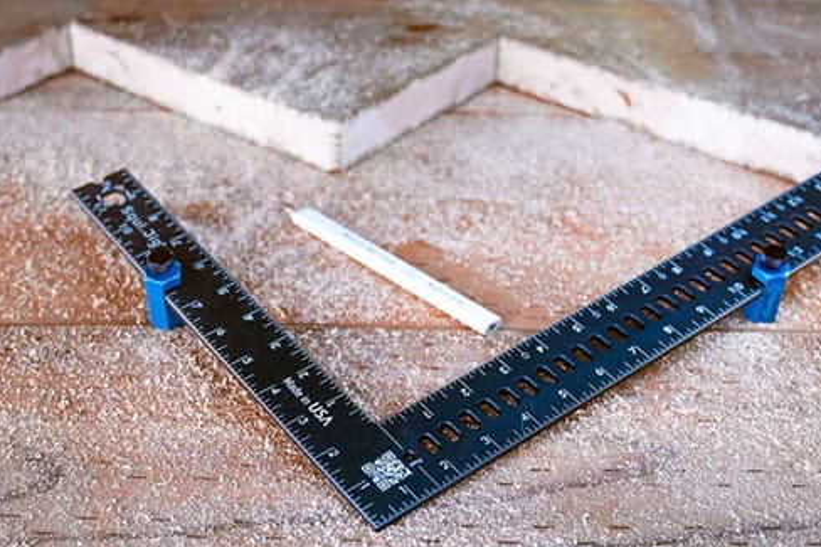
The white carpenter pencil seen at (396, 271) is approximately 1.5 cm in width.
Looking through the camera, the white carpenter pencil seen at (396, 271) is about 110.9 cm away.
